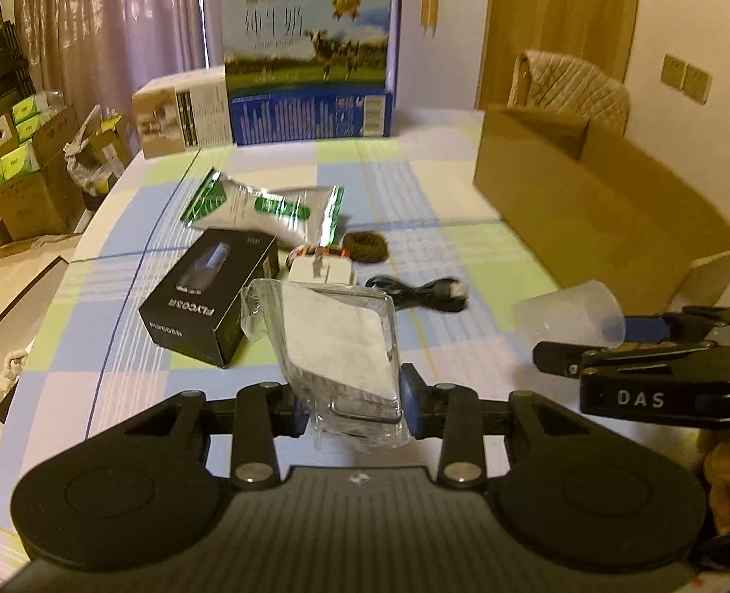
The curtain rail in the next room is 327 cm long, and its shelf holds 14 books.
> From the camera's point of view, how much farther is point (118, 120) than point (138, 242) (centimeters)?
45.3 cm
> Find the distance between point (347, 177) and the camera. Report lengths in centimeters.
49.0 cm
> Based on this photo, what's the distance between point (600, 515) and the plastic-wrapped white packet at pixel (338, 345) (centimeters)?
11.3 cm
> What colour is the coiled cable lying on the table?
The coiled cable is black.
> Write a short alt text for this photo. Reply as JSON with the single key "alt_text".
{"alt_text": "A black gripper holding a clear plastic-wrapped item above a table with a checked cloth, boxes and small household items."}
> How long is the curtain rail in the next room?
327 cm
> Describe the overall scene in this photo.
A black two-fingered gripper holds something in clear plastic over a table covered with a pastel checked cloth. On the table are a small dark box, a silver and green packet, a cable and an open brown carton, with a large box showing a cow at the back. Curtains, a quilted chair back and more boxes can be seen around the table.
